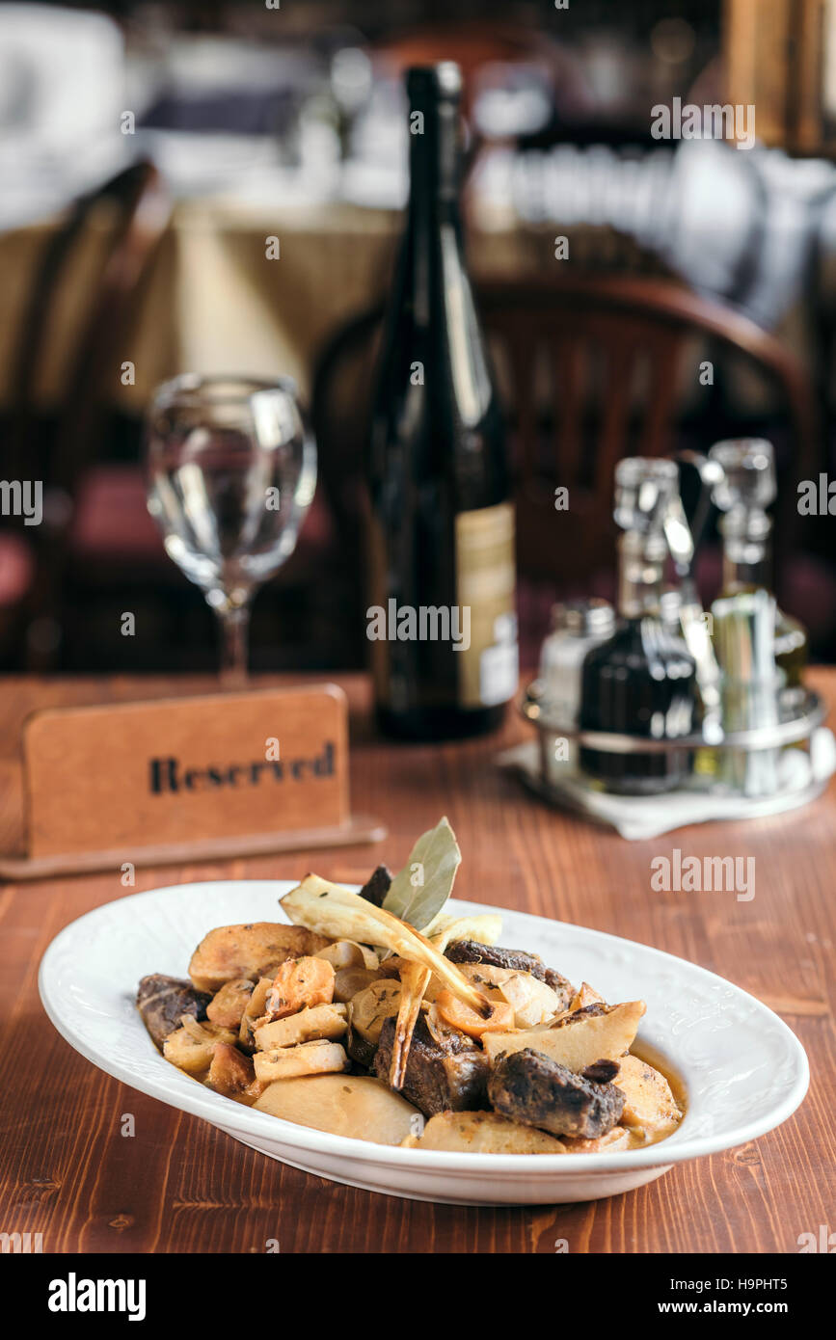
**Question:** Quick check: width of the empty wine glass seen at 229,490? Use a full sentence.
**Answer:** The width of the empty wine glass seen at 229,490 is 3.1 inches.

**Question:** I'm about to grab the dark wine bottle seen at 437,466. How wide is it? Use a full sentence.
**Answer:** The span of the dark wine bottle seen at 437,466 from edge to edge is 2.7 inches.

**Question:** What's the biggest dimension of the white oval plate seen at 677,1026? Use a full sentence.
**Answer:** The actual length of the white oval plate seen at 677,1026 is close to 10.3 inches.

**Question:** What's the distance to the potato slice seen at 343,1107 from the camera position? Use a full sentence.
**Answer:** The image puts the potato slice seen at 343,1107 at a depth of 29.4 inches.

